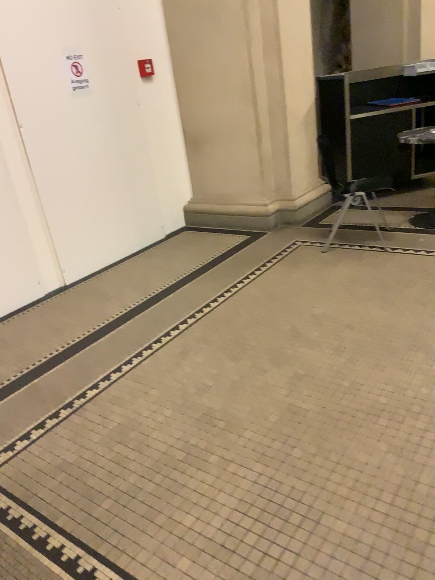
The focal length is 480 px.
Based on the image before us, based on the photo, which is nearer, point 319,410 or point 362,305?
point 319,410

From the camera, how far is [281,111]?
4219mm

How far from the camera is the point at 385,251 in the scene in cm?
353

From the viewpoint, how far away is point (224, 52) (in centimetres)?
408

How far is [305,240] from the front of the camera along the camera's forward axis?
4008 millimetres

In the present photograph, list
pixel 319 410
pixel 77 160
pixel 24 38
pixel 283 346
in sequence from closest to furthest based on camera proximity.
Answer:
1. pixel 319 410
2. pixel 283 346
3. pixel 24 38
4. pixel 77 160

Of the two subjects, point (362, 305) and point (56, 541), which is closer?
point (56, 541)

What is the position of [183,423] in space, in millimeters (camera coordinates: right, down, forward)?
(-142, 602, 2068)

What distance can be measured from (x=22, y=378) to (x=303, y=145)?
3242mm

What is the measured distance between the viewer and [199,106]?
4430 millimetres

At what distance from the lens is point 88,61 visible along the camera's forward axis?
3766 mm

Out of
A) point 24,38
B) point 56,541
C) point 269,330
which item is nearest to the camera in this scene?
point 56,541

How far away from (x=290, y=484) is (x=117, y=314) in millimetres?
1819

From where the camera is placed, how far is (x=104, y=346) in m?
2.80

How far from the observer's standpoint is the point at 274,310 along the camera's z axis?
115 inches

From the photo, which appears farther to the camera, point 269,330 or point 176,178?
point 176,178

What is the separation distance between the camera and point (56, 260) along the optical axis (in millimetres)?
3756

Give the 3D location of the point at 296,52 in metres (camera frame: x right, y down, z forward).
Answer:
(0.71, -2.05, 4.25)

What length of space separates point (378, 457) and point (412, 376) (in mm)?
533

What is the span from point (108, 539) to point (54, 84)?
314cm

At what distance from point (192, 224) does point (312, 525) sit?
3.64m

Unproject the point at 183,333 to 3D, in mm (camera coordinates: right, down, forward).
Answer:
(-193, 290, 2818)

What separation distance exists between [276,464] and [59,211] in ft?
8.90
